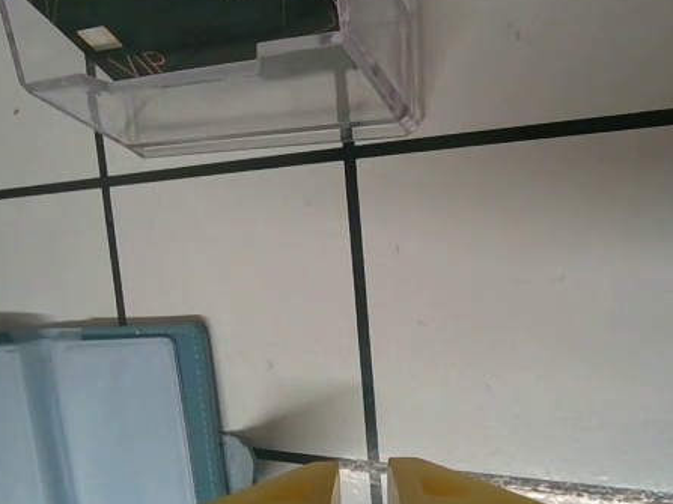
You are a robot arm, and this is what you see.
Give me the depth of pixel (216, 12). 15.6 cm
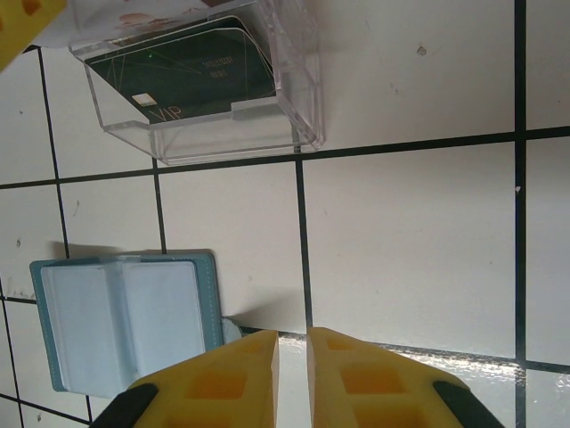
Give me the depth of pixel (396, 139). 16.5 cm
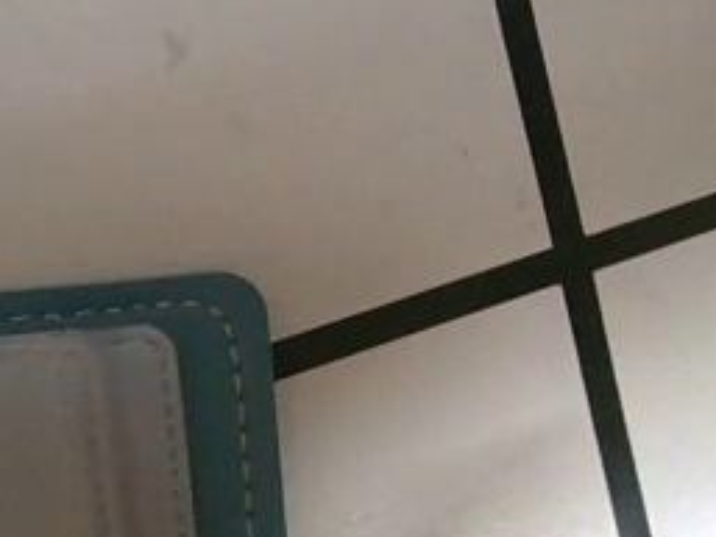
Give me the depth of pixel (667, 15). 12.6 cm
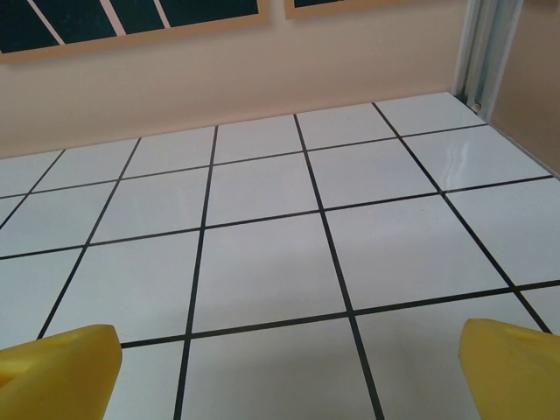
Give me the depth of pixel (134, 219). 31.1 cm
